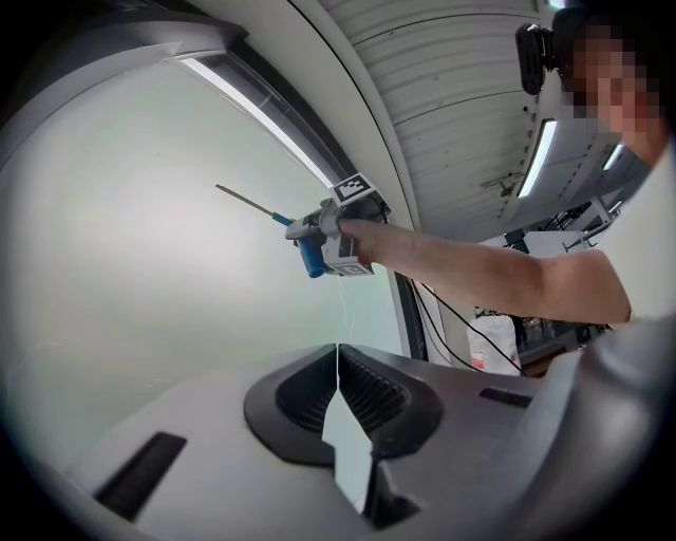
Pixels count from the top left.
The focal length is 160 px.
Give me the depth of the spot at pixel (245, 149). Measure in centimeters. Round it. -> 32 cm.
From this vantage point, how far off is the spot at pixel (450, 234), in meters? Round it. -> 2.73 m.
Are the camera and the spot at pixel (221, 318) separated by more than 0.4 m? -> No.
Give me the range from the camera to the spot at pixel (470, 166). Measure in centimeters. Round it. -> 134 cm.
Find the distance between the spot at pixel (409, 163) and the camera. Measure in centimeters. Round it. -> 139 cm.
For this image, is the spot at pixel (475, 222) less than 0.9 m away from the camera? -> No.
